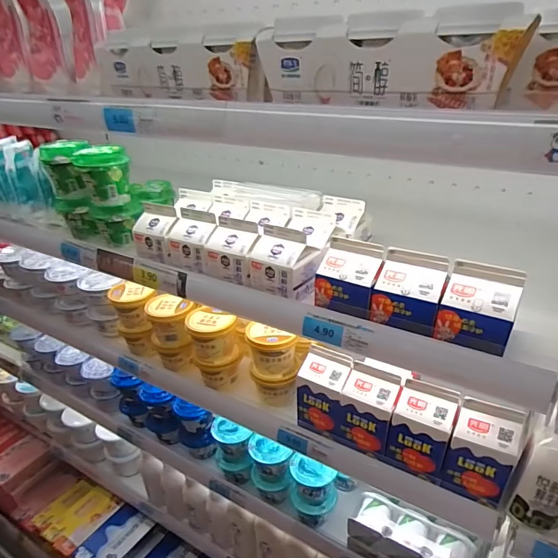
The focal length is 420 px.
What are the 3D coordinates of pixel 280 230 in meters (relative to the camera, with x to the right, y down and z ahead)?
(0.003, -0.060, 0.559)

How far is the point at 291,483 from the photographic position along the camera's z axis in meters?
0.763

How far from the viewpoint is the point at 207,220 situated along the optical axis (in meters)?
0.625

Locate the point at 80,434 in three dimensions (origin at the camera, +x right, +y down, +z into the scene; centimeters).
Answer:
(-57.3, 45.0, 118.7)

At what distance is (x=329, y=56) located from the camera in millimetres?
393

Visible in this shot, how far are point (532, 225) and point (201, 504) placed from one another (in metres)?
0.946

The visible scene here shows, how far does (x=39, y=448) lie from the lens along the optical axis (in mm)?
1373

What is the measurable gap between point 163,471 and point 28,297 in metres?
0.516

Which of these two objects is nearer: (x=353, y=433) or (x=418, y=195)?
(x=353, y=433)

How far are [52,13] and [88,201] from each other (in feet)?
0.840

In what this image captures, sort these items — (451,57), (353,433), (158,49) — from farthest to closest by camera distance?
(353,433) > (158,49) > (451,57)

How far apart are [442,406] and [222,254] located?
35.1cm

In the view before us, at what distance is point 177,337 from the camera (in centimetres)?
74.0

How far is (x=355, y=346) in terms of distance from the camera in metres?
0.497

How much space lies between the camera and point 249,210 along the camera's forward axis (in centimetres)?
66.2

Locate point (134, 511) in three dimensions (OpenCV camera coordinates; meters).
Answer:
(-0.415, 0.670, 1.153)

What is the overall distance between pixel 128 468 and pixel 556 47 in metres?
1.251

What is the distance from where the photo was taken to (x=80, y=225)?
745 mm

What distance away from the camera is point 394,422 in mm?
533

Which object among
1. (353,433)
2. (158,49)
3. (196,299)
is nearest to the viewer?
(158,49)

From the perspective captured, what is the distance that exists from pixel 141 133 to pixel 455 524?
0.724m

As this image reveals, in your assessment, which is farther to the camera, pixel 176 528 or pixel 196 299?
pixel 176 528

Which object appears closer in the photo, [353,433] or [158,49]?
[158,49]
